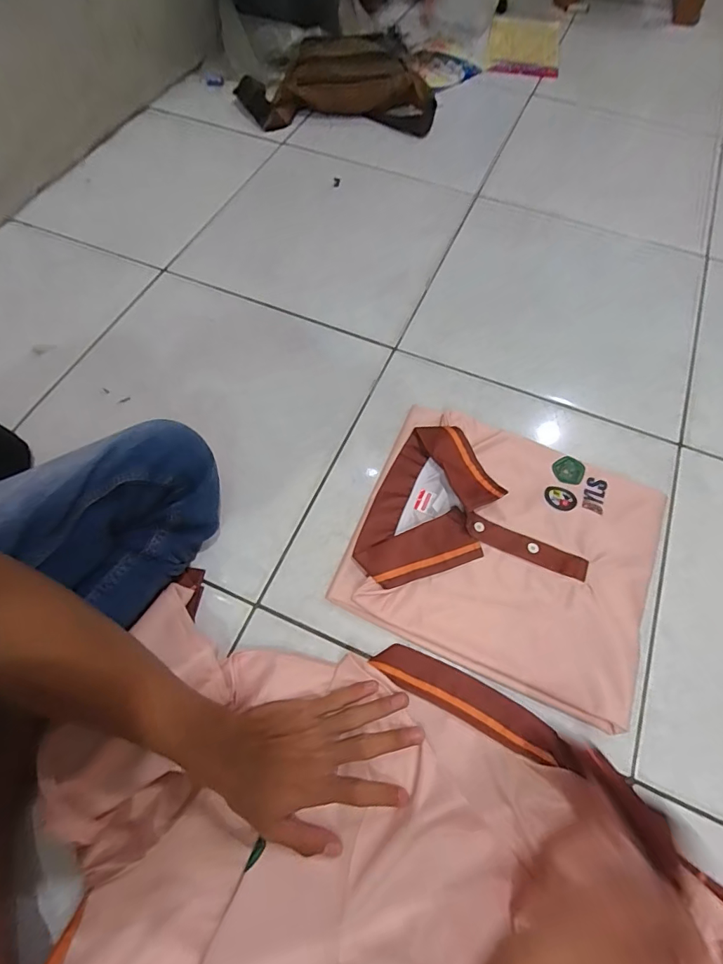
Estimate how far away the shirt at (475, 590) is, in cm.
50.5
